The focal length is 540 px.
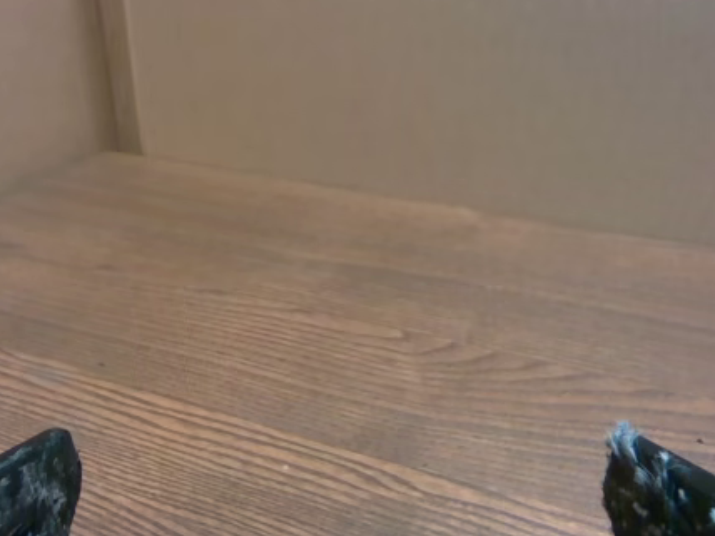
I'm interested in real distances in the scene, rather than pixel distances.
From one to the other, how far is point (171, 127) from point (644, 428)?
61.4 cm

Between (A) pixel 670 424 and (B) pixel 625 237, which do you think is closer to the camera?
(A) pixel 670 424

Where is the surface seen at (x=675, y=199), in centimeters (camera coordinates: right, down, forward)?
(31.6, -6.8, 54.3)

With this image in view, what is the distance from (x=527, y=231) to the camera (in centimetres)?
56.8

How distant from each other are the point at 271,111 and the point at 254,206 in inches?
4.97

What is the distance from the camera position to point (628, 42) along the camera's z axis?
0.494 metres

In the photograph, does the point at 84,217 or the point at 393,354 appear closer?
the point at 393,354

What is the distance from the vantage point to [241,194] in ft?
2.029

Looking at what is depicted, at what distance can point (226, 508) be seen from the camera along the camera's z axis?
0.272 m

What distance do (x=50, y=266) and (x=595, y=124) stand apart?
1.717 feet

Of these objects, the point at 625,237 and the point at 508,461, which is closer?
the point at 508,461

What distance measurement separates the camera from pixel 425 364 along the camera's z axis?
37.6cm

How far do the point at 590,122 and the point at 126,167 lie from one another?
54.0 centimetres

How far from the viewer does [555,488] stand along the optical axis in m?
0.293

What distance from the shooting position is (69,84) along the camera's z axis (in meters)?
0.673

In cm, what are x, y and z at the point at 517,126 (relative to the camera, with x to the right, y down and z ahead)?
(16.3, -14.5, 55.8)

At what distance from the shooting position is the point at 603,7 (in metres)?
0.487

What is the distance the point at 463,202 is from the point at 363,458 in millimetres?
374

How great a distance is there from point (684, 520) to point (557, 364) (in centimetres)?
32.4

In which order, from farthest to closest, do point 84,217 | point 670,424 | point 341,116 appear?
point 341,116 > point 84,217 > point 670,424

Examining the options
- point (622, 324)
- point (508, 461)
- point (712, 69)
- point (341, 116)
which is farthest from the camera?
point (341, 116)

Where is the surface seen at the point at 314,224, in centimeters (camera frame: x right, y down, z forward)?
(-4.4, -4.5, 55.7)

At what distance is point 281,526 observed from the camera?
26.5 cm
